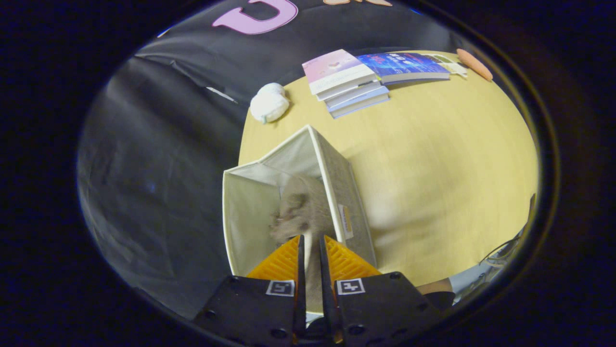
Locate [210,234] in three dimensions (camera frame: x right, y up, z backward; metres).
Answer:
(-0.420, -0.259, -0.514)

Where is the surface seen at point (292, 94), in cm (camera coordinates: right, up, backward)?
(-7.9, 39.0, -54.0)

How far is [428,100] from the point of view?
0.27 m

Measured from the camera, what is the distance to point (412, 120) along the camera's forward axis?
0.29 metres

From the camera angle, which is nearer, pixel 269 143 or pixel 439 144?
pixel 439 144

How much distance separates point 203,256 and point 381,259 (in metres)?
0.63

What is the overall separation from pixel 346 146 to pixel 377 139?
0.255 ft

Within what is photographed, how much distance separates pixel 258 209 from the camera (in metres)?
0.30

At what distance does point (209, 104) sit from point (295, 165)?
2.324 ft

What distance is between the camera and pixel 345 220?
16.5cm

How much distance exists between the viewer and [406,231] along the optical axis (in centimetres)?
24.1

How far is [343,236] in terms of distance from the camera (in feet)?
0.46

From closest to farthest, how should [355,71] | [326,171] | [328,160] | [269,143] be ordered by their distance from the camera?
[326,171] → [328,160] → [355,71] → [269,143]

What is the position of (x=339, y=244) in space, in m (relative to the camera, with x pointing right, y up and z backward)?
(0.023, -0.064, -0.124)

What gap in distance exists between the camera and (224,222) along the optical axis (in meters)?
0.23

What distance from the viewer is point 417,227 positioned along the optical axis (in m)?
0.23

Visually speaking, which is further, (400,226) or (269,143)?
(269,143)

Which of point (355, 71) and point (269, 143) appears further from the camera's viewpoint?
point (269, 143)

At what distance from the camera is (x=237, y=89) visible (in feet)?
2.18

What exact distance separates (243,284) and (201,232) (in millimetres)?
607

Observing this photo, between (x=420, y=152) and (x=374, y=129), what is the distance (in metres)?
0.12

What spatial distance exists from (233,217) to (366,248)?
233 mm

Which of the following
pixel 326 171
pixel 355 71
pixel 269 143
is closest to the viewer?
pixel 326 171
